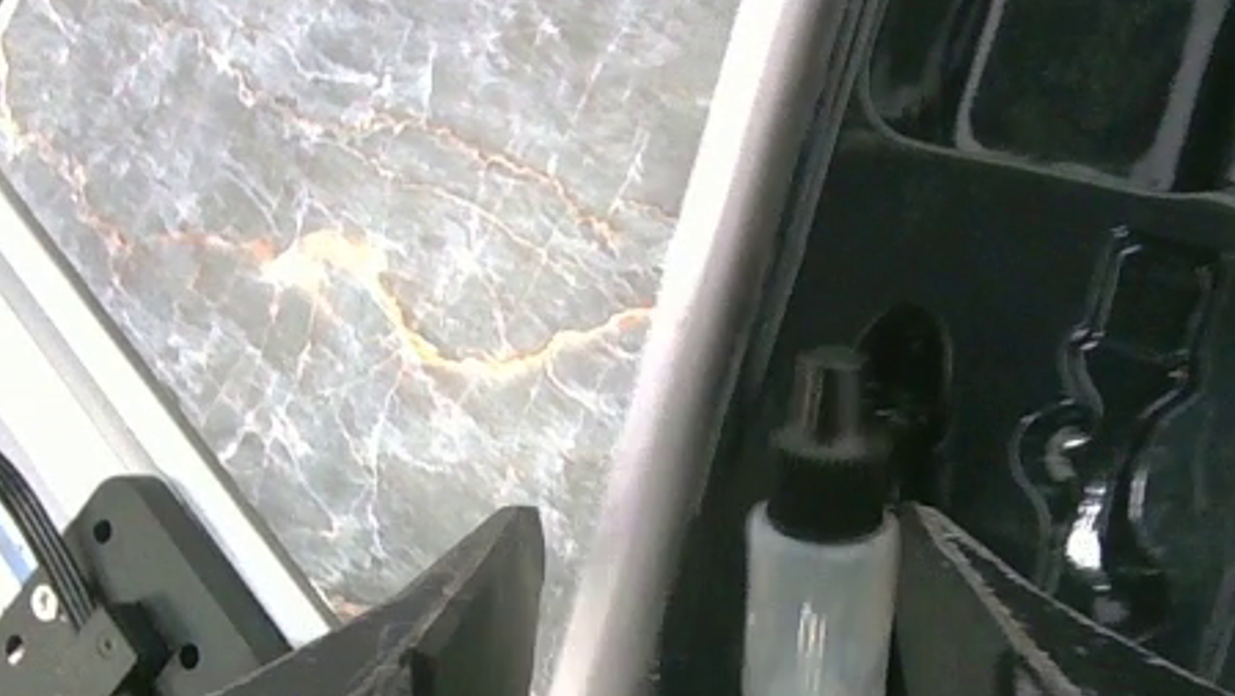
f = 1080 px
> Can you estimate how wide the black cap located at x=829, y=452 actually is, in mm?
About 16mm.
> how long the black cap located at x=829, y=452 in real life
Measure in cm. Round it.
About 3cm.
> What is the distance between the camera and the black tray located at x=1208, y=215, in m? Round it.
About 0.14m.
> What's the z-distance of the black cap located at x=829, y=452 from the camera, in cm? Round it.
About 15cm.
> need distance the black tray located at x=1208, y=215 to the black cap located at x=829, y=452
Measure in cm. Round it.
About 6cm.
